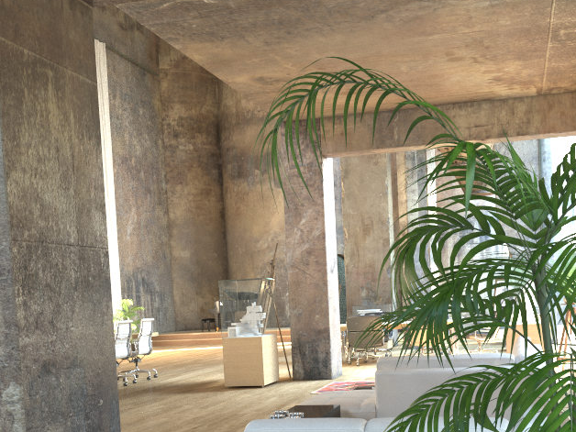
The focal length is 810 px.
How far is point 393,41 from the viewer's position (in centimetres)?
881

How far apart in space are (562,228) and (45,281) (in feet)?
127

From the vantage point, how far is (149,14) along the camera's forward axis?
7.77 metres

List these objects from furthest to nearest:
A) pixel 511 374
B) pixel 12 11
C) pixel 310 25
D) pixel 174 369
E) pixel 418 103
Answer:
pixel 174 369
pixel 310 25
pixel 12 11
pixel 418 103
pixel 511 374

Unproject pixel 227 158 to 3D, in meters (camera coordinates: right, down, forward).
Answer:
(-2.03, -1.88, 27.94)

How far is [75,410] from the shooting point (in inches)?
199

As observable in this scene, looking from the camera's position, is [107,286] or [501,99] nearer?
[107,286]

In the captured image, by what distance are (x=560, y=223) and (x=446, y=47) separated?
7.30 meters

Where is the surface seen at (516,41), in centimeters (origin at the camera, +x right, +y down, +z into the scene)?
(245, -183, 897)

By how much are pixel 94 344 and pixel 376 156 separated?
14247mm

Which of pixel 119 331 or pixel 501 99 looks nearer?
pixel 501 99

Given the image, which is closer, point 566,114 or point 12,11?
point 12,11

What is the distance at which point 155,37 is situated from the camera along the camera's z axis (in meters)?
28.1

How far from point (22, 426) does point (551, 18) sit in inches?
251

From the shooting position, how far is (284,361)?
620 inches

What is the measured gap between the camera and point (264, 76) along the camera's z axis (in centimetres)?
993

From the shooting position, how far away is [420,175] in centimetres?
1974

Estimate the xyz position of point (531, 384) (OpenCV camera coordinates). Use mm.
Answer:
(526, 360, 1690)

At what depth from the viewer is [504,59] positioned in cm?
960

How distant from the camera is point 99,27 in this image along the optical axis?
24.4 m

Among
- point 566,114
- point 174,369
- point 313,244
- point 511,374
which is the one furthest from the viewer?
point 174,369

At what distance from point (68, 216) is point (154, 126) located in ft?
73.6

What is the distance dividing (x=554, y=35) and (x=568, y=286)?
7649 mm
